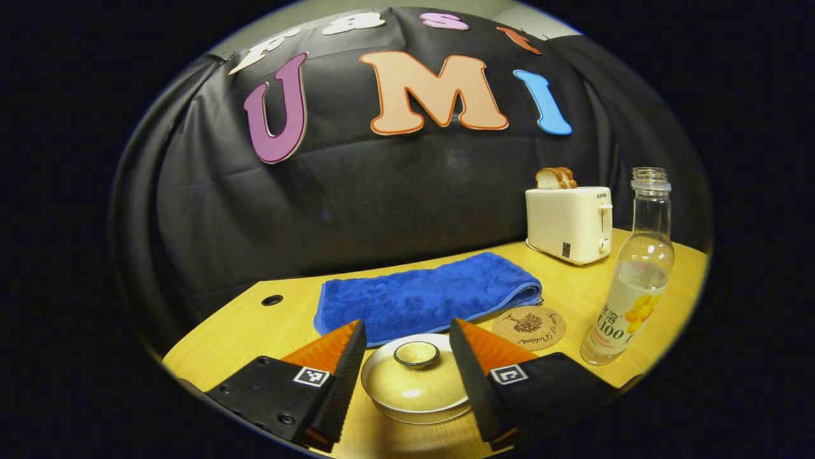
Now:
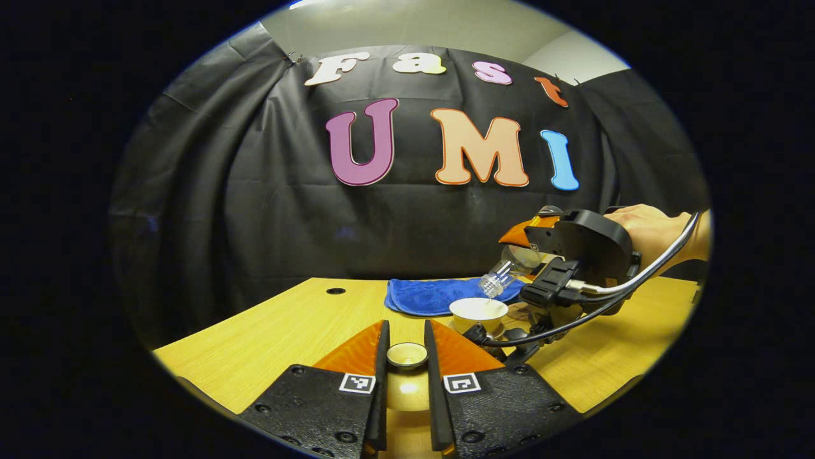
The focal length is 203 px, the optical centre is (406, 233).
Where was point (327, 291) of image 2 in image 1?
[263, 301]
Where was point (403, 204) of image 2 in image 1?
[337, 173]
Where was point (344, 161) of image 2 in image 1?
[261, 138]
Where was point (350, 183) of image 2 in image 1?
[270, 160]
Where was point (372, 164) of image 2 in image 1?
[287, 131]
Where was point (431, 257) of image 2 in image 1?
[388, 238]
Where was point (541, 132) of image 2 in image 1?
[514, 72]
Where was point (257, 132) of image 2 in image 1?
[180, 135]
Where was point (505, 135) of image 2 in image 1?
[467, 72]
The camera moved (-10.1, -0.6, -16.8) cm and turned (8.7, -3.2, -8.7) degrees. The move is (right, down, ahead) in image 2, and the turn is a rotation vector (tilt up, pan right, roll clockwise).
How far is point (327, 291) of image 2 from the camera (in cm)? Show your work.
Same point in image 1: (263, 301)
Lens distortion: too large to triangulate
Depth ≈ 49.8 cm
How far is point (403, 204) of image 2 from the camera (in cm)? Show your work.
Same point in image 1: (337, 173)
Lens distortion: too large to triangulate
Depth ≈ 60.7 cm
